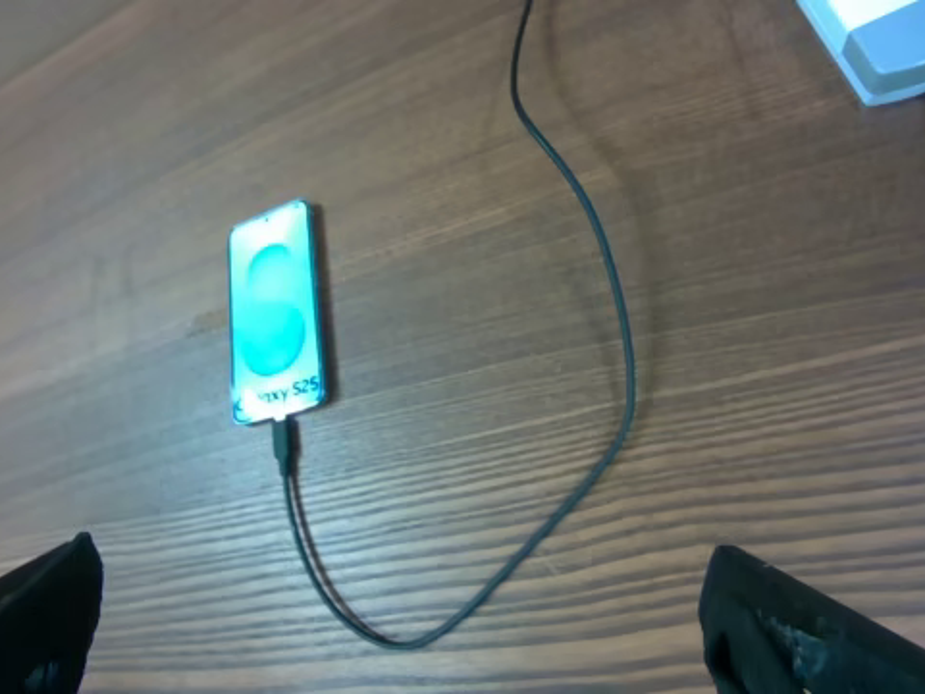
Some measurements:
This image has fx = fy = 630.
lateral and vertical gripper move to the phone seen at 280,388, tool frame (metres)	left 0.08, down 0.11
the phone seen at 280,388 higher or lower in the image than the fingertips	higher
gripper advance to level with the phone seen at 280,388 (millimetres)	269
